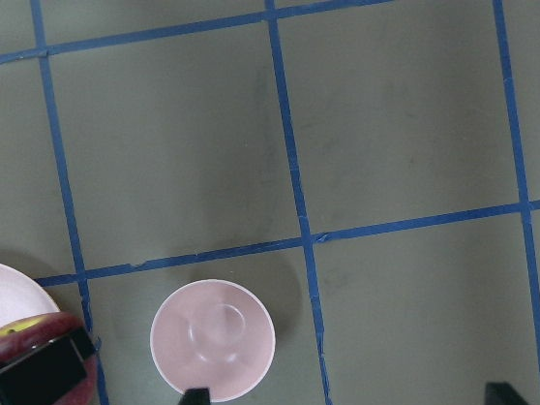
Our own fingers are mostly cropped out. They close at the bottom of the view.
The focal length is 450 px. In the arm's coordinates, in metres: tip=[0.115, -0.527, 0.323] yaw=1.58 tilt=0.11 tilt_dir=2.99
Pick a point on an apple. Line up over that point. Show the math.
Apple: at (24, 333)
Spot straight below the gripper: (321, 289)
Gap right in the image ≈ -0.218 m
Gap up in the image ≈ -0.008 m
Image right, in the arm's axes = (cos(yaw), sin(yaw)) = (cos(1.58), sin(1.58)) = (-0.009, 1.000)
Image up, in the arm's axes = (-sin(yaw), cos(yaw)) = (-1.000, -0.009)
Move = gap right × image right + gap up × image up = -0.218 × (-0.009, 1.000) + (-0.008) × (-1.000, -0.009) = (0.010, -0.218) m
New position = tip + move = (0.115, -0.527) + (0.010, -0.218) = (0.125, -0.745) m
Length of the move = √(0.010² + (-0.218)²) = 0.218 m
Lined up already (within 0.02 m)? 0.218 ≥ 0.02, so no
